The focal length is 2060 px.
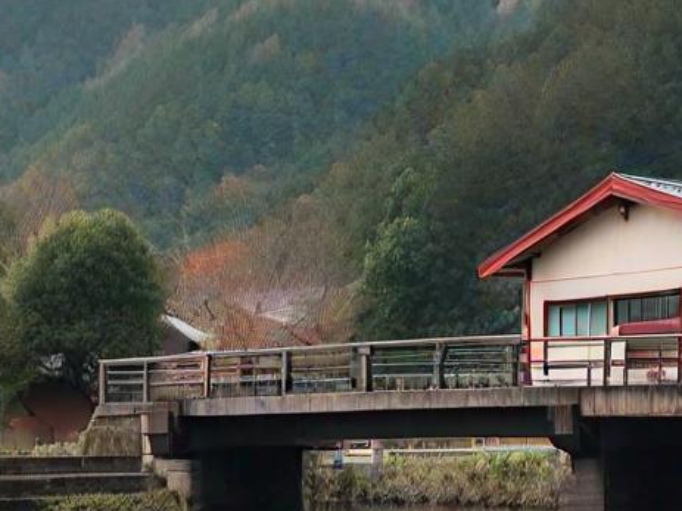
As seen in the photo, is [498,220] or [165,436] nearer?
[165,436]

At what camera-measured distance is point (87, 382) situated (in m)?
53.4

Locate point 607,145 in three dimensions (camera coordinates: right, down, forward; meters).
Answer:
(9.15, -3.80, 70.43)

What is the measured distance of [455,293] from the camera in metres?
66.0

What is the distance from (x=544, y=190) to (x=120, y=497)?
37.8 metres

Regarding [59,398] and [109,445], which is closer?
[109,445]

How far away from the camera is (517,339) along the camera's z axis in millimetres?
31158

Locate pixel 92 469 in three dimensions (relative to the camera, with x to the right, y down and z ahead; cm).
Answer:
(-395, 342, 3373)

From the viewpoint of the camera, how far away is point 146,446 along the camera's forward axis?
113ft

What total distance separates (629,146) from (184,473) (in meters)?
38.4

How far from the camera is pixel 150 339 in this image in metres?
53.7

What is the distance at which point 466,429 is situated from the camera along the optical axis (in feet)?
103

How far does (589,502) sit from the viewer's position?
31414mm

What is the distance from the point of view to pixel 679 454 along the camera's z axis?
108 feet

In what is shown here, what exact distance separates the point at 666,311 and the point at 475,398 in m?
6.61

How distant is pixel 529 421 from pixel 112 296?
24.1m

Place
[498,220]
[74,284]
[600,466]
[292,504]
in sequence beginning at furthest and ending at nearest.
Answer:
[498,220]
[74,284]
[292,504]
[600,466]

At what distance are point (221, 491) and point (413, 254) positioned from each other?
3041 cm

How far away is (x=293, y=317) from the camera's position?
7946cm

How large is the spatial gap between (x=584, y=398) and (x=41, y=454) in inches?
386

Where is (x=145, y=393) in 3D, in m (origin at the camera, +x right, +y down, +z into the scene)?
(-3.20, 2.28, 34.57)

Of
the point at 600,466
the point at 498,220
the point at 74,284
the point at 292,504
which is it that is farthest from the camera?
the point at 498,220

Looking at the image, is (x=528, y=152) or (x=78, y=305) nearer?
(x=78, y=305)
